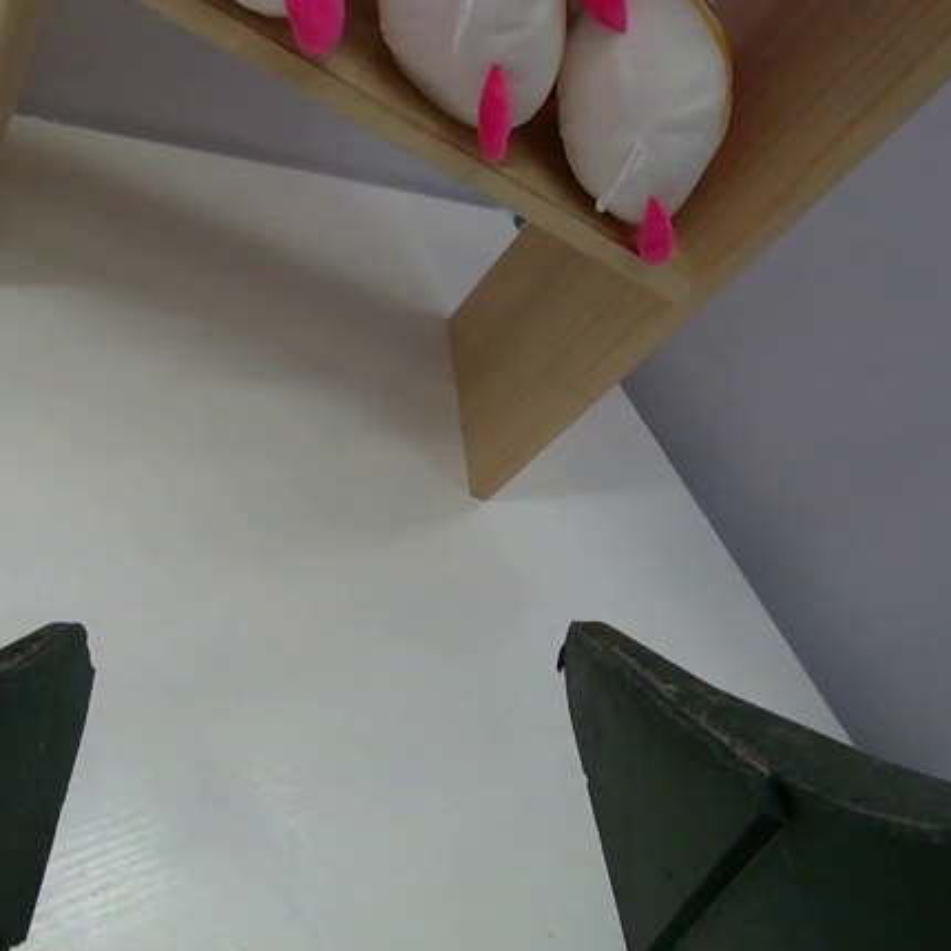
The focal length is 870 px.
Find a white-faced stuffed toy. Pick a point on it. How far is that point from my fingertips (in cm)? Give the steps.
Where the fingertips would meet: pixel (325, 637), depth ≈ 14.9 cm
White-faced stuffed toy: pixel (646, 71), depth ≈ 39.4 cm
Ahead = object depth - fingertip depth = 39.4 - 14.9 = 24.5 cm
Right of the fingertips ≈ 13.8 cm
Down from the fingertips ≈ -23.3 cm
Distance = √(ahead² + right² + down²) = √(24.5² + 13.8² + (-23.3)²) = 36.5 cm
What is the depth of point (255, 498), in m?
0.53
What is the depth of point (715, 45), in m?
0.40
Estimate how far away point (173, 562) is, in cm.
46.8
